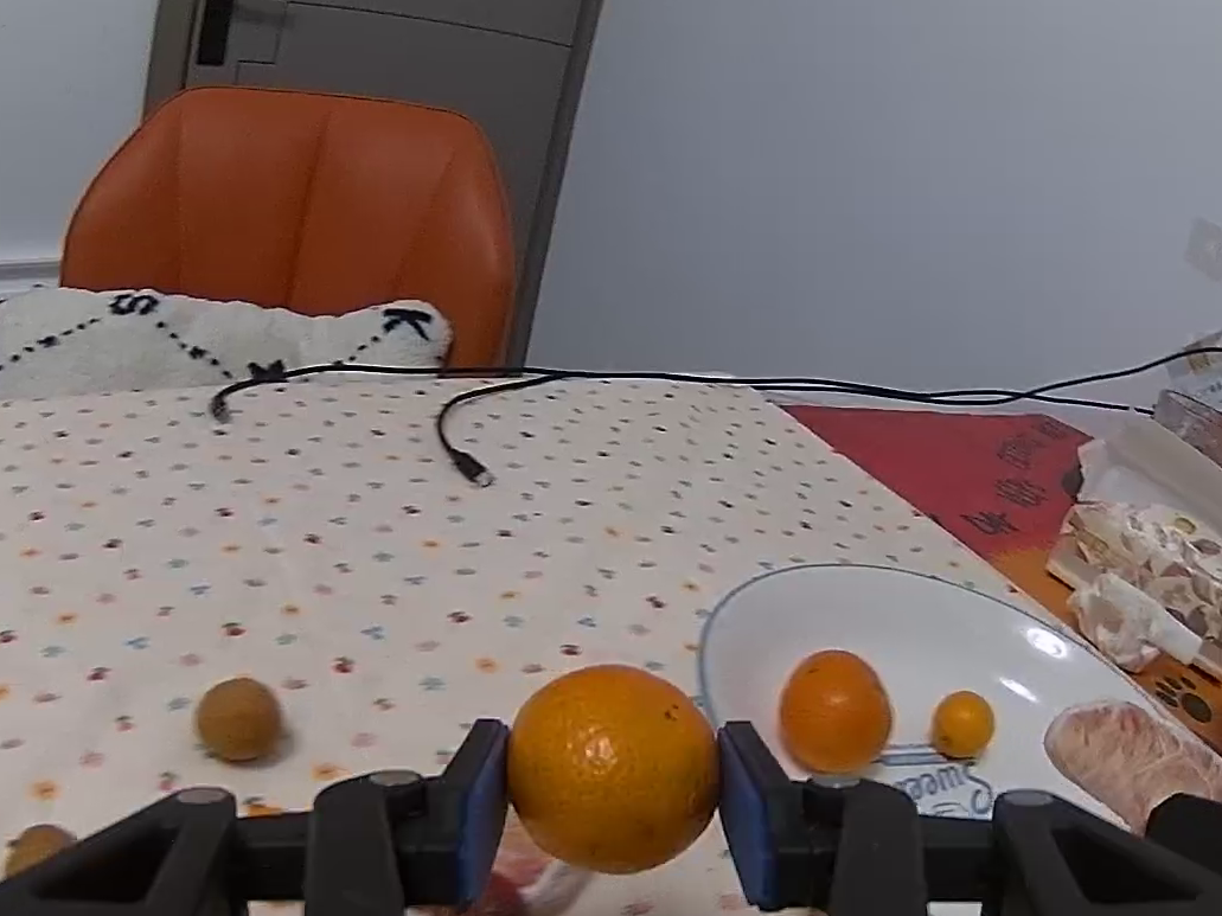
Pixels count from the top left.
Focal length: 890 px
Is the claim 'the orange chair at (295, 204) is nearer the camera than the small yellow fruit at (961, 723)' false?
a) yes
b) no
a) yes
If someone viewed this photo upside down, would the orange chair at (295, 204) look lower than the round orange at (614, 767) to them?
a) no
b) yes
b) yes
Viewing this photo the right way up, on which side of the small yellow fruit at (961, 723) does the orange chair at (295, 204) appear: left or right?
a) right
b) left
b) left
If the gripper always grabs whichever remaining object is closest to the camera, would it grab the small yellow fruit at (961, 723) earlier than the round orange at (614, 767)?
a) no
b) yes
a) no
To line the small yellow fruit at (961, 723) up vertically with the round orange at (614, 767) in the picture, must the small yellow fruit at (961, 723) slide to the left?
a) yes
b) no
a) yes
